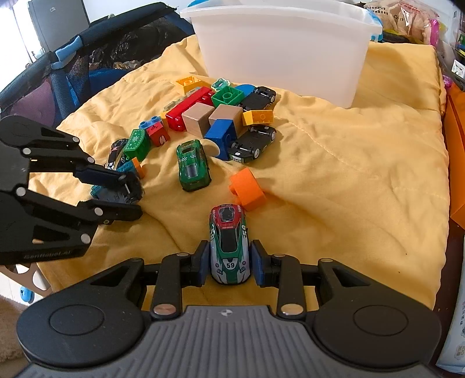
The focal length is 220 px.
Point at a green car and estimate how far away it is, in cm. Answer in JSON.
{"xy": [192, 164], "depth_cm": 19.8}
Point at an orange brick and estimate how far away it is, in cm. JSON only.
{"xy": [247, 189], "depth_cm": 17.6}
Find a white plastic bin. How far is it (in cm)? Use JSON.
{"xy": [279, 46], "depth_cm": 22.2}
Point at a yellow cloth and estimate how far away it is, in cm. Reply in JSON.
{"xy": [349, 174], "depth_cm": 18.7}
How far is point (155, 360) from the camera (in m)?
0.036
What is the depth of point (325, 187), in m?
0.182
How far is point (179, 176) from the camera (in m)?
0.200
